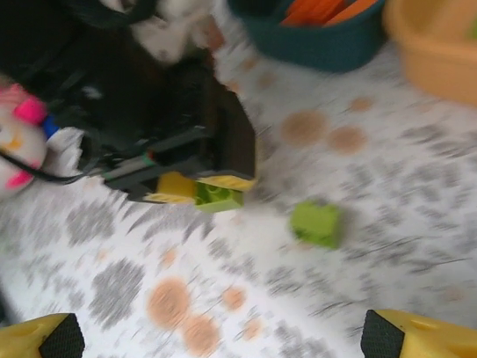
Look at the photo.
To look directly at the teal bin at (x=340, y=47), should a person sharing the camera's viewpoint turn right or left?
right
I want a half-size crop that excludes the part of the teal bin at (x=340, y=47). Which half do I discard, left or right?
right
